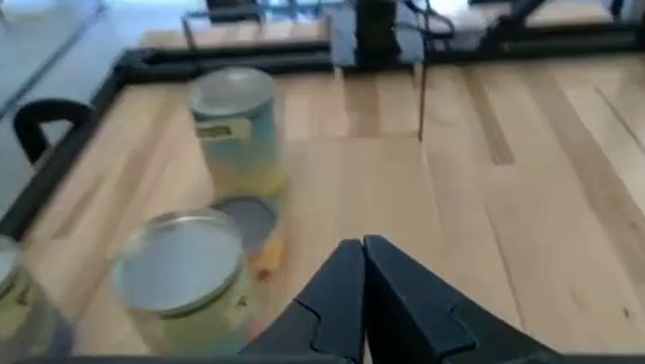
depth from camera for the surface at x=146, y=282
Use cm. 24.2
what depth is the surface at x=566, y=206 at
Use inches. 17.9
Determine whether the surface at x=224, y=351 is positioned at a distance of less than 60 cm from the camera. yes
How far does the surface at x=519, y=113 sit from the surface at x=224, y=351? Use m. 0.452
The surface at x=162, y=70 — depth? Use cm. 69.5
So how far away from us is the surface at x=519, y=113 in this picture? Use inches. 22.5
